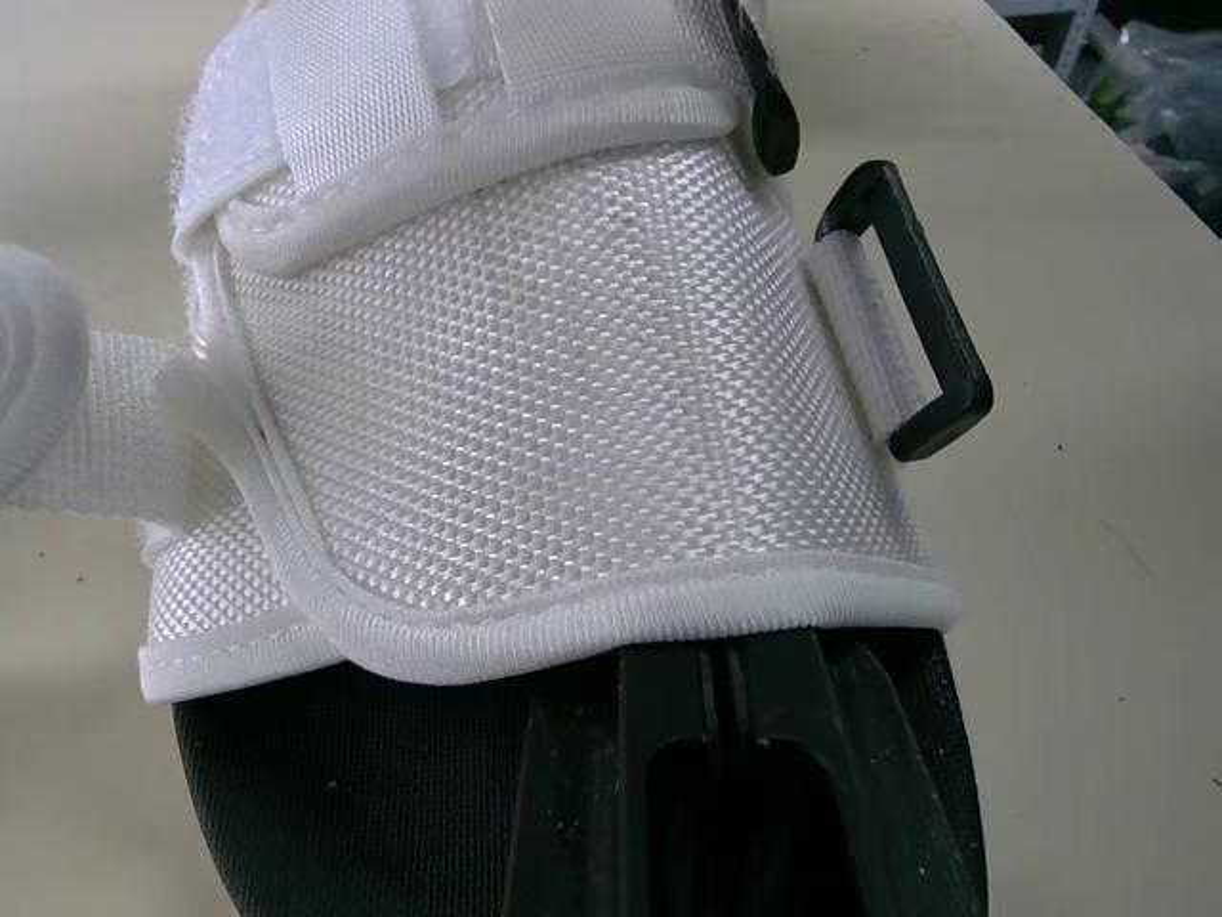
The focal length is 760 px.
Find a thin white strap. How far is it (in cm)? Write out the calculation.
Location: (837, 266)
Endpoints: (827, 236), (901, 423)
Size in the image = √((901 − 827)² + (423 − 236)²) = 201 px
True size ≈ 2.7 cm
Depth = focal length × true size ÷ size in the image = 760 × 2.7 ÷ 201 = 10.2 cm
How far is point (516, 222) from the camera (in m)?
0.088
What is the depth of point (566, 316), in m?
0.084
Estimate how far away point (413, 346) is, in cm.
8.9
